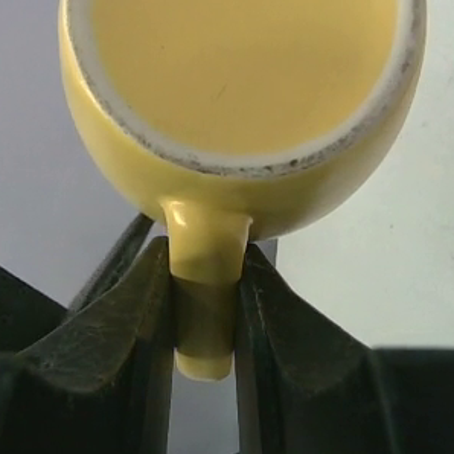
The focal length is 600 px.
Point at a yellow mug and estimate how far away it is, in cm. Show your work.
Location: (242, 3)
Edge pixels: (92, 157), (423, 17)
Span in pixels = sqrt((423 - 92)**2 + (157 - 17)**2) = 359 px
Real span ~ 6.1 cm
Depth = focal length * real span / span in pixels = 600 * 6.1 / 359 = 10.2 cm
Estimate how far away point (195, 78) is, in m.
0.096
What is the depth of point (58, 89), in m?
0.643
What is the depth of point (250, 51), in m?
0.097
